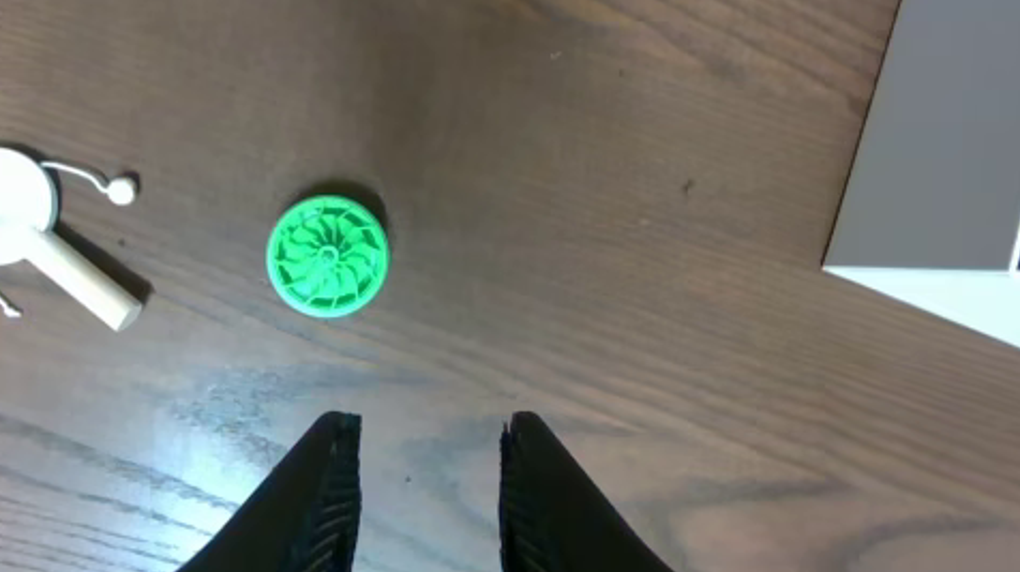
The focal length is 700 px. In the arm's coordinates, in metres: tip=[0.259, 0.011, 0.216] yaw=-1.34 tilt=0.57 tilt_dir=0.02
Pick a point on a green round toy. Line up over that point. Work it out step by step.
Green round toy: pixel (324, 247)
Spot straight below the gripper: (347, 323)
Error right in the image ≈ -0.011 m
Error up in the image ≈ 0.035 m
Image right, in the arm's axes = (cos(yaw), sin(yaw)) = (cos(-1.34), sin(-1.34)) = (0.229, -0.973)
Image up, in the arm's axes = (-sin(yaw), cos(yaw)) = (0.973, 0.229)
Move = error right × image right + error up × image up = -0.011 × (0.229, -0.973) + 0.035 × (0.973, 0.229) = (0.032, 0.019) m
New position = tip + move = (0.259, 0.011) + (0.032, 0.019) = (0.291, 0.030) m
Length of the move = √(0.032² + 0.019²) = 0.037 m
Lined up to begin with (within 0.02 m)? 0.037 ≥ 0.02, so no
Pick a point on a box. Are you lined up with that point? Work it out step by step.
Box: pixel (967, 215)
Spot straight below the gripper: (347, 323)
Error right in the image ≈ 0.238 m
Error up in the image ≈ 0.049 m
Image right, in the arm's axes = (cos(yaw), sin(yaw)) = (cos(-1.34), sin(-1.34)) = (0.229, -0.973)
Image up, in the arm's axes = (-sin(yaw), cos(yaw)) = (0.973, 0.229)
Move = error right × image right + error up × image up = 0.238 × (0.229, -0.973) + 0.049 × (0.973, 0.229) = (0.102, -0.220) m
New position = tip + move = (0.259, 0.011) + (0.102, -0.220) = (0.361, -0.209) m
Length of the move = √(0.102² + (-0.220)²) = 0.242 m
Lined up (within 0.02 m)? 0.242 ≥ 0.02, so no
